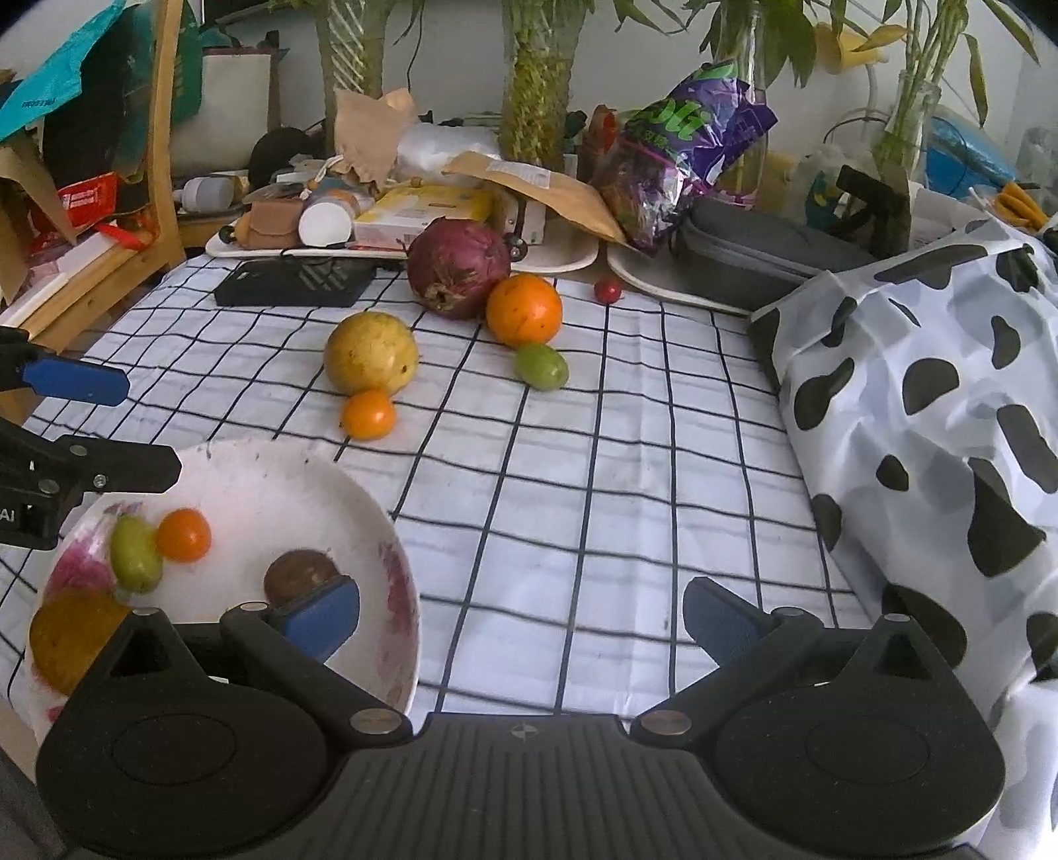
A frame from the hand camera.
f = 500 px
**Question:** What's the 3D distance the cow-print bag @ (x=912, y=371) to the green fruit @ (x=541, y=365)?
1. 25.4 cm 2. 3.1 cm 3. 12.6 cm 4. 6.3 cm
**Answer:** 1.

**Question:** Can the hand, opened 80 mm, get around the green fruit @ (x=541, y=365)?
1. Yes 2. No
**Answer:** 1.

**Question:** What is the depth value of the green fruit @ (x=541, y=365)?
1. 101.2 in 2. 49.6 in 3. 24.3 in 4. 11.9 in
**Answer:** 4.

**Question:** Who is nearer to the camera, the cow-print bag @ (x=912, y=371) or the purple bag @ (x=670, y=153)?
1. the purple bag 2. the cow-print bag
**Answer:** 2.

